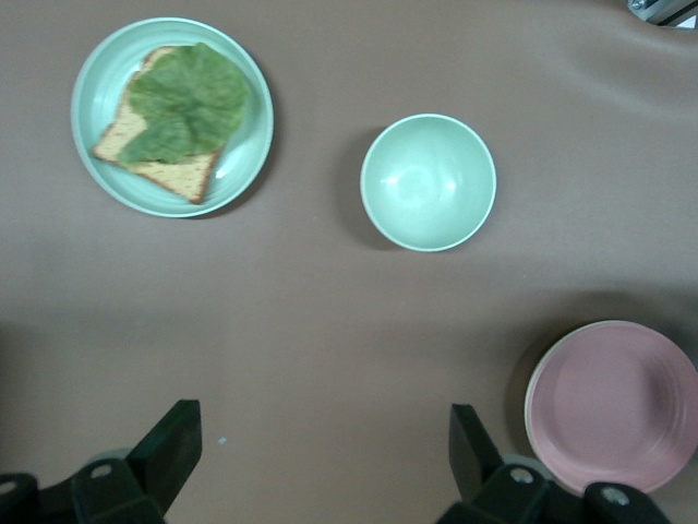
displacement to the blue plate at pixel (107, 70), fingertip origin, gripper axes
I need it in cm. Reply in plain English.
It's 24.2 cm left, 24.0 cm up and 28.8 cm forward.

